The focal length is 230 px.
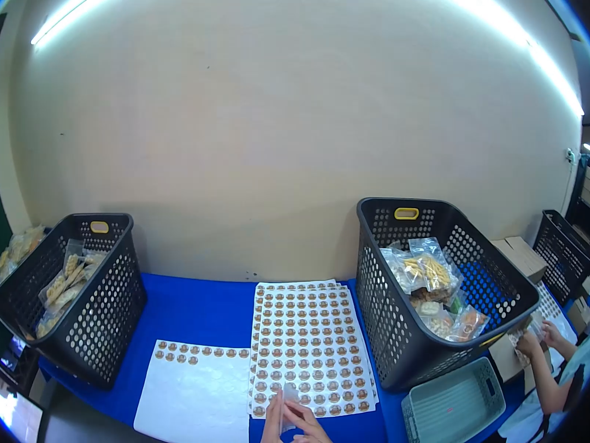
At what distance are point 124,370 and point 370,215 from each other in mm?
954

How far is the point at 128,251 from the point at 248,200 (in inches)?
16.81

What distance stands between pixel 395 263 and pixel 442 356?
1.397 feet

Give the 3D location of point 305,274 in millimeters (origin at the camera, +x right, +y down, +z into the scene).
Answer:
(42, 199, 840)

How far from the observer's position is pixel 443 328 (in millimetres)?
507

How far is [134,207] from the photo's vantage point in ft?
2.227

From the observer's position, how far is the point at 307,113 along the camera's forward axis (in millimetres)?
612

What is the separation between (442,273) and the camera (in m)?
0.637

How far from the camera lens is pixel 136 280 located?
606mm

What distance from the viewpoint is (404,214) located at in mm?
723

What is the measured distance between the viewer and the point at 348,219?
756 mm

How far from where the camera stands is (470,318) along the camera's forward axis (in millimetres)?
475

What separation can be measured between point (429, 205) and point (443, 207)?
58 millimetres

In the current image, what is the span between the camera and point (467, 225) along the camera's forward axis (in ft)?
2.033

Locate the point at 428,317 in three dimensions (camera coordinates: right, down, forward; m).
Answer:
(0.387, 0.275, 0.526)

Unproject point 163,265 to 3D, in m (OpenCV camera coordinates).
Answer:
(-0.532, 0.182, 0.802)

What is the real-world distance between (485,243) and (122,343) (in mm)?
1175

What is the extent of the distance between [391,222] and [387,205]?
7.0 cm
